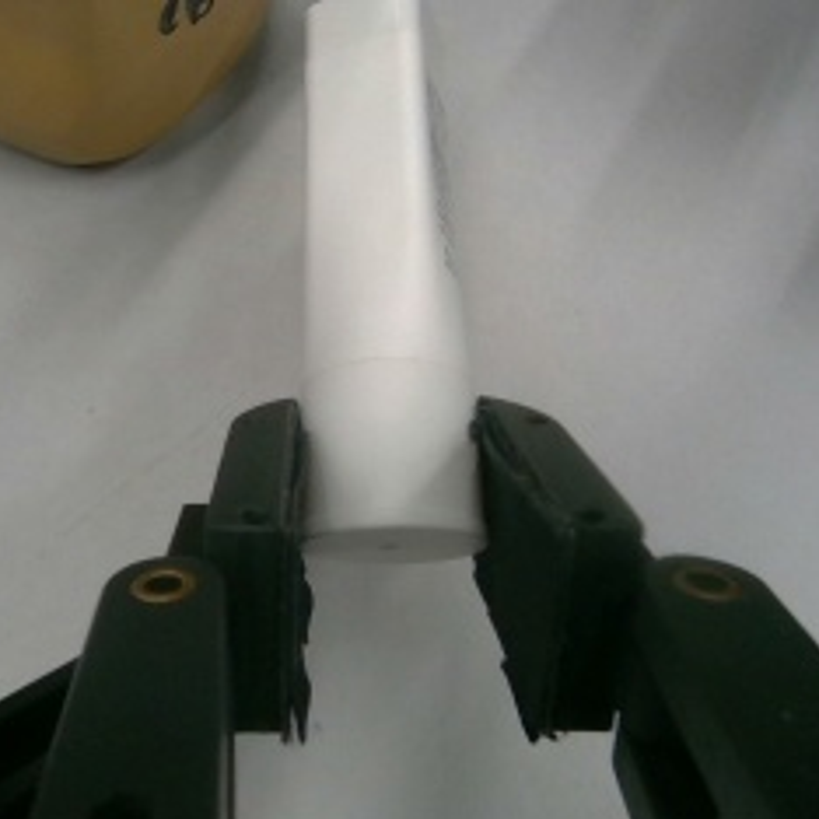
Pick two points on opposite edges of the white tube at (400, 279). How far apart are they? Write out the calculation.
Real span: about 1.7 cm
Edges: (310, 281), (453, 278)
Span in the image = sqrt((453 - 310)^2 + (281 - 278)^2) = 143 px
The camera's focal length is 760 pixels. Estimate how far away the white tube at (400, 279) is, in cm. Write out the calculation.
Depth = focal length * real span / span in the image = 760 * 1.7 / 143 = 9.0 cm
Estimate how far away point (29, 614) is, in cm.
13.1
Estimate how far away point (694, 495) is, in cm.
14.7
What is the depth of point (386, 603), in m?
0.136
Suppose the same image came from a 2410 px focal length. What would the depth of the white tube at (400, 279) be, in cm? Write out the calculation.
Depth = focal length * real span / span in the image = 2410 * 1.7 / 143 = 28.7 cm
